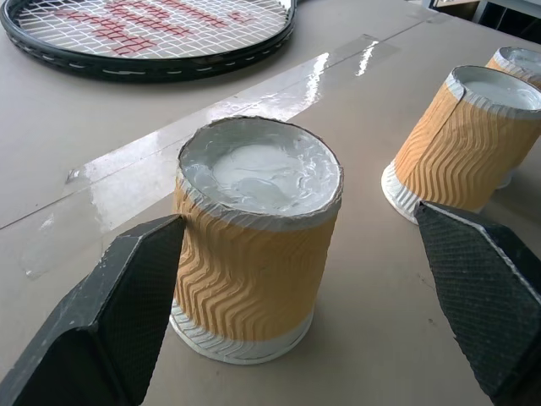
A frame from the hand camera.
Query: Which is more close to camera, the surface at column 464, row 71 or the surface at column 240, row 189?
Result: The surface at column 240, row 189 sits closer.
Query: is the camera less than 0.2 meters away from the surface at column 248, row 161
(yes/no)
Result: Yes
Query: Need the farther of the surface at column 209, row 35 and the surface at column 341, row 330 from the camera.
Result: The surface at column 209, row 35.
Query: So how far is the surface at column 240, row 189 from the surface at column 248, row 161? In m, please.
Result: About 0.017 meters, straight-line.
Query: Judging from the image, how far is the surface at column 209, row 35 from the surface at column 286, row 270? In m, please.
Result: Approximately 0.343 meters.
